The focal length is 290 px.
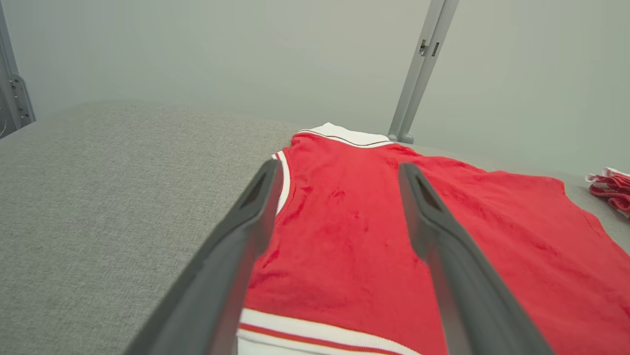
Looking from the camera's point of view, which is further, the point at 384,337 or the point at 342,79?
the point at 342,79

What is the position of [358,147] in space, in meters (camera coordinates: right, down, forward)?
(0.062, -0.043, 0.408)

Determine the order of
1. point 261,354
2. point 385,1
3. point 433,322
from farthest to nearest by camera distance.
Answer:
point 385,1 > point 433,322 > point 261,354

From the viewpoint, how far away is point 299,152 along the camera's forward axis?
36.0 cm

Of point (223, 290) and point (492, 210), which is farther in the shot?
point (492, 210)

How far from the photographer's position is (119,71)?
687 mm

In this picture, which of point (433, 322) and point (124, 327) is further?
point (433, 322)

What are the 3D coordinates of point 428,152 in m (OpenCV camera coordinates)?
(0.185, -0.041, 0.465)

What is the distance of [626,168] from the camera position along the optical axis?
0.89m

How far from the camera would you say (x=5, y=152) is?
297 millimetres

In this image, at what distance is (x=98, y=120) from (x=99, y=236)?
0.21 m

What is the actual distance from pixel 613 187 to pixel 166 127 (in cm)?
65.4

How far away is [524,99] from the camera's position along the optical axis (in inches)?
29.34

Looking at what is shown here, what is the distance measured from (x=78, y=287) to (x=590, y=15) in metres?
1.04

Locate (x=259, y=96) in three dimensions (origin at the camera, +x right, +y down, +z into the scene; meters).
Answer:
(-0.138, -0.204, 0.725)

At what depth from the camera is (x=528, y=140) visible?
82.1 centimetres

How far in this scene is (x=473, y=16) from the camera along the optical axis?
62.8cm

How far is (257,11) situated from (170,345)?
689 millimetres

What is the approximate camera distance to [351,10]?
2.015 feet

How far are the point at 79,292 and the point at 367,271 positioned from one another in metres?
0.20

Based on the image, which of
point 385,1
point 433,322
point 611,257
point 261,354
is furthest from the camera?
point 385,1

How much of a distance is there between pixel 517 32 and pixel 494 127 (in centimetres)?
25.7

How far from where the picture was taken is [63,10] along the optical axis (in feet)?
1.99
